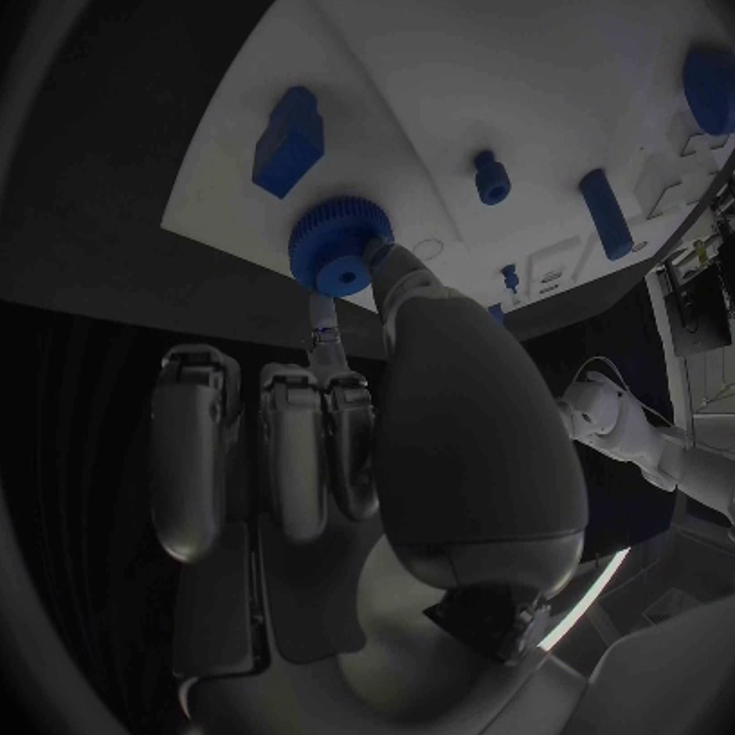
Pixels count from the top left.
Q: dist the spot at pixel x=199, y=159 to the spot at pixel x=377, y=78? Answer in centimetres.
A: About 7.3 cm.
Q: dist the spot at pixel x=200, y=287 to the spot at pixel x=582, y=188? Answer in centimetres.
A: About 25.4 cm.
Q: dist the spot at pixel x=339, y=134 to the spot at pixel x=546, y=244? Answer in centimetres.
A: About 18.8 cm.
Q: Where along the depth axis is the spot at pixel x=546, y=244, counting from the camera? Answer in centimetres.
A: About 16.2 cm.
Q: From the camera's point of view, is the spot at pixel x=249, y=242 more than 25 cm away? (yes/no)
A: No.
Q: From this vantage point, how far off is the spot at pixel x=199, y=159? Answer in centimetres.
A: About 6.8 cm.
